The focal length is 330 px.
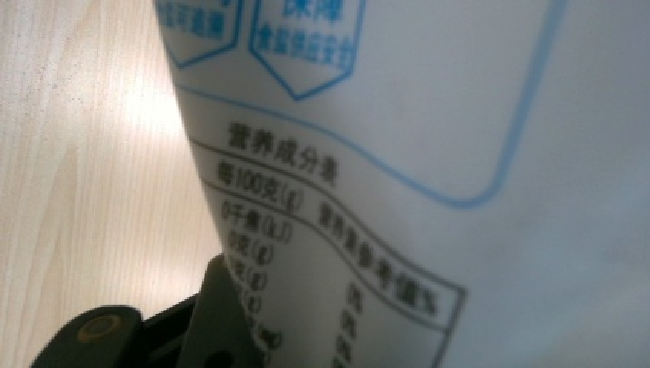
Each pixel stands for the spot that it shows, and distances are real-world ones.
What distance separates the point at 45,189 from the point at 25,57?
2.46 inches

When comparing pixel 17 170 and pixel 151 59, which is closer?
pixel 17 170

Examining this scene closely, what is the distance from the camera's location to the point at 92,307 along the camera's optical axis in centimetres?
21.9

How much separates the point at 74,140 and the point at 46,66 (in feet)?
0.133

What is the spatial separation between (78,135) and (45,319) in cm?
10.4

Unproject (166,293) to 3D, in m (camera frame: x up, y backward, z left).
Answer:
(-0.107, -0.327, 0.155)

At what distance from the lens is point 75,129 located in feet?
0.571

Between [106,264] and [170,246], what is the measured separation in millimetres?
100

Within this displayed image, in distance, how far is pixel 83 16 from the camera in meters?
0.164

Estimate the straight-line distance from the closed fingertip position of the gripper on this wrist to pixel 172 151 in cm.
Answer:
23.3

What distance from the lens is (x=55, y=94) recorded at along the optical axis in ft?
0.513

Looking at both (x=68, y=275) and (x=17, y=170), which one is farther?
(x=68, y=275)

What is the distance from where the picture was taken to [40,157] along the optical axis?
0.156 metres

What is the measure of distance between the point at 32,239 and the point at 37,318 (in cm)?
4.7

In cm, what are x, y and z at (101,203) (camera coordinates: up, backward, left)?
(-1.1, -21.0, 14.1)

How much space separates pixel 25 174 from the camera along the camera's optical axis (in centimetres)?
15.1

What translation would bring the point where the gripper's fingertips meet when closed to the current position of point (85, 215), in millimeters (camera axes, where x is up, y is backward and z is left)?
(-10, -84, 151)

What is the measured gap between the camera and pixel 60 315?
0.194 metres

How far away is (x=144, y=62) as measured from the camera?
0.225m

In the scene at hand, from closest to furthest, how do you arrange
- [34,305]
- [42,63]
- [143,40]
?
1. [42,63]
2. [34,305]
3. [143,40]

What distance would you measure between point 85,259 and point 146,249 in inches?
2.84

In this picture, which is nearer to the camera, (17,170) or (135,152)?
(17,170)

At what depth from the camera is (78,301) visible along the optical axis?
0.207m

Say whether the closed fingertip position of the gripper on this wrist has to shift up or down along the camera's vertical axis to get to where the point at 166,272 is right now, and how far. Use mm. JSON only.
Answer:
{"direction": "down", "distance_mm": 76}

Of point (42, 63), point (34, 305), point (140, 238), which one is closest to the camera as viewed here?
point (42, 63)

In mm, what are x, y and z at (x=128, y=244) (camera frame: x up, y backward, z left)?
(-44, -248, 146)
